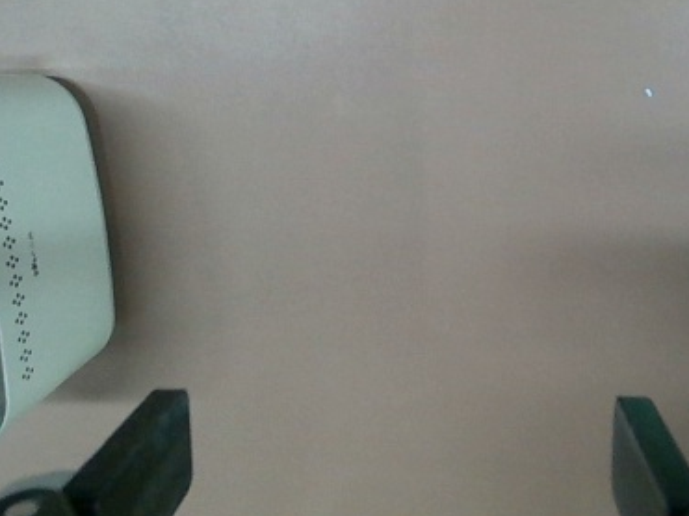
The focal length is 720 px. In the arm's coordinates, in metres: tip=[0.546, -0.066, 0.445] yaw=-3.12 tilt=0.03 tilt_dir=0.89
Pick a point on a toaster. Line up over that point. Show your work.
Toaster: at (25, 249)
Going straight down, the gripper lands at: (446, 179)
Gap right in the image ≈ -0.288 m
Gap up in the image ≈ -0.028 m
Image right, in the arm's axes = (cos(yaw), sin(yaw)) = (cos(-3.12), sin(-3.12)) = (-1.000, -0.022)
Image up, in the arm's axes = (-sin(yaw), cos(yaw)) = (0.022, -1.000)
Move = gap right * image right + gap up * image up = -0.288 * (-1.000, -0.022) + (-0.028) * (0.022, -1.000) = (0.287, 0.034) m
Goal = tip + move = (0.546, -0.066) + (0.287, 0.034) = (0.833, -0.032) m
Distance to move = sqrt(0.287^2 + 0.034^2) = 0.289 m
Already lined up (within 0.02 m)? 0.289 >= 0.02, so no
